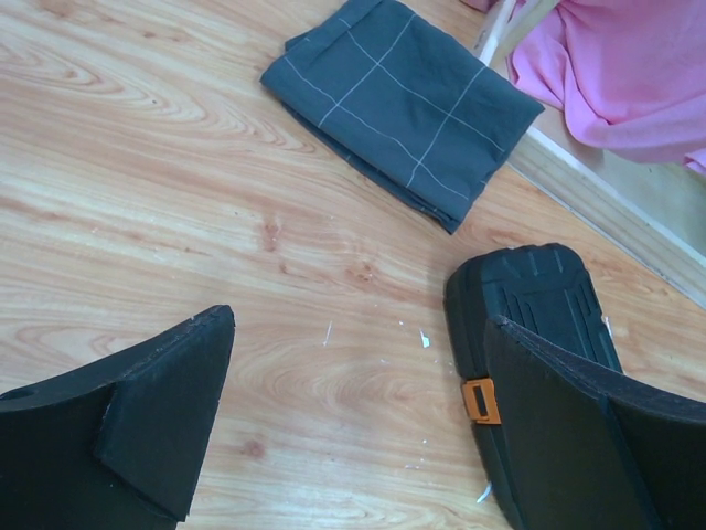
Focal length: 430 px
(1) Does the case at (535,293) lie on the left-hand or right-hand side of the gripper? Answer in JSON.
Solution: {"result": "right"}
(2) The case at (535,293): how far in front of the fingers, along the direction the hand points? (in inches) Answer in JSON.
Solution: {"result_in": 6}
